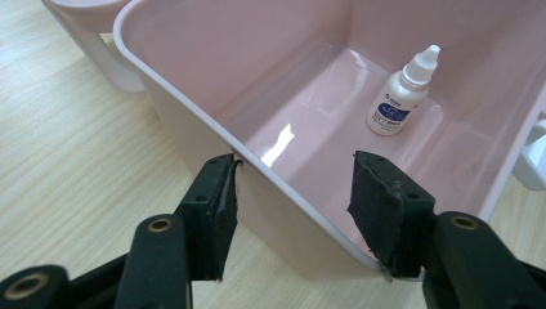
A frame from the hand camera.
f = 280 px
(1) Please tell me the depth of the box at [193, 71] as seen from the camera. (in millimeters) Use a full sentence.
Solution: The box at [193, 71] has a depth from the camera of 193 millimeters.
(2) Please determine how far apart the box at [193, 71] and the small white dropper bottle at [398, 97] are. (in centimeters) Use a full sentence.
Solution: A string stretched from the box at [193, 71] to the small white dropper bottle at [398, 97] would measure 15 centimeters.
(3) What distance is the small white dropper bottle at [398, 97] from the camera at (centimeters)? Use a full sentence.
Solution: The range from the camera to the small white dropper bottle at [398, 97] is 21 centimeters.
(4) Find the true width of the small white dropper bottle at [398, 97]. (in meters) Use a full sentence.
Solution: To fit around the small white dropper bottle at [398, 97], the fingers should spread 0.03 meters.
